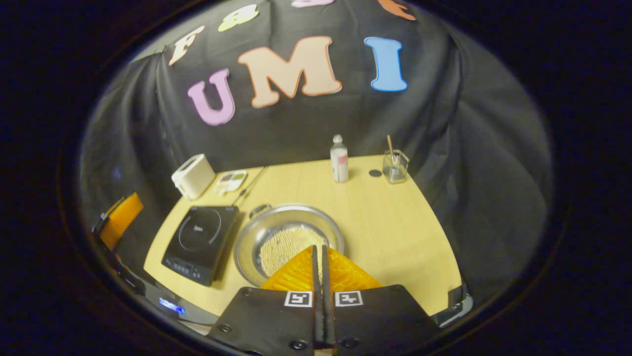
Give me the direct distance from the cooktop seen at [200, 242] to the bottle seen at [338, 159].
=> Approx. 0.548 metres
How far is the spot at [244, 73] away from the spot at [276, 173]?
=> Approx. 0.543 metres
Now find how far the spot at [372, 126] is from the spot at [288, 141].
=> Approx. 0.392 metres
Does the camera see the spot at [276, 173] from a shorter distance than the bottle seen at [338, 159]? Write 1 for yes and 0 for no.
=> 0
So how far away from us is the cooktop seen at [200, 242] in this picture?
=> Approx. 0.354 metres
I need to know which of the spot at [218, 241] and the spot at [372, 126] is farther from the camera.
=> The spot at [372, 126]
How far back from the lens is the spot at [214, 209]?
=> Approx. 0.477 metres
